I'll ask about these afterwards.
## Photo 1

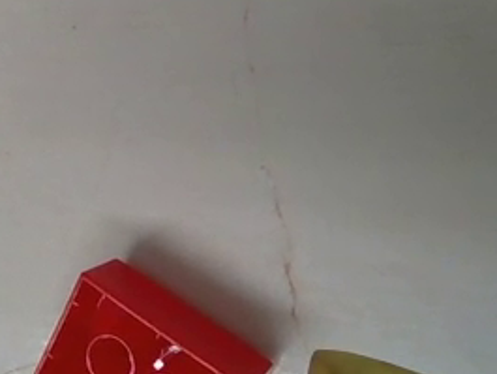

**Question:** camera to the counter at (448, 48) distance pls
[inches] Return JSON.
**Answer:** {"estimate_in": 6.7}

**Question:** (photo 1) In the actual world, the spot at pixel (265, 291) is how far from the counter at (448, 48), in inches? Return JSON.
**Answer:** {"estimate_in": 2.8}

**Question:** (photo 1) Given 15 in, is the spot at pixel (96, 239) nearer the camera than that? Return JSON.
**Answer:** {"estimate": true}

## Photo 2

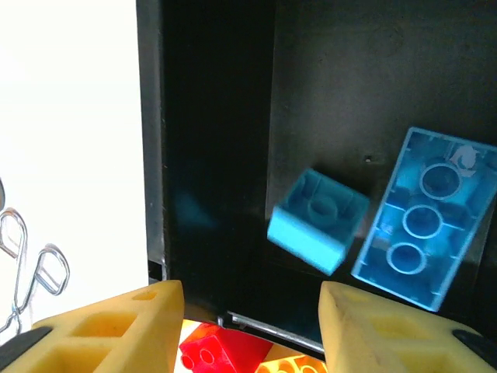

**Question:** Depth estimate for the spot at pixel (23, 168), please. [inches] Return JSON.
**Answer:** {"estimate_in": 11.0}

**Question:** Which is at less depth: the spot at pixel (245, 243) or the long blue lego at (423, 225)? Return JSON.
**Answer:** {"estimate": "long blue lego at (423, 225)"}

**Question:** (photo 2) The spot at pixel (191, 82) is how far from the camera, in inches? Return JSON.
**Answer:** {"estimate_in": 3.8}

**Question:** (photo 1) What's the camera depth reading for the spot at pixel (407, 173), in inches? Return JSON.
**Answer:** {"estimate_in": 6.9}

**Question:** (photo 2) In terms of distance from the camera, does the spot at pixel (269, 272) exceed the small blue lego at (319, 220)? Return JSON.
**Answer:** {"estimate": true}

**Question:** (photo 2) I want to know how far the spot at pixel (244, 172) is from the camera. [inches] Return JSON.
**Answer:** {"estimate_in": 5.5}

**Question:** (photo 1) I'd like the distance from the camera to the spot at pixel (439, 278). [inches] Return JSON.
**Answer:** {"estimate_in": 6.9}

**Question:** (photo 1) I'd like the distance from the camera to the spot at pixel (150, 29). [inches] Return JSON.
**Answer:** {"estimate_in": 7.4}

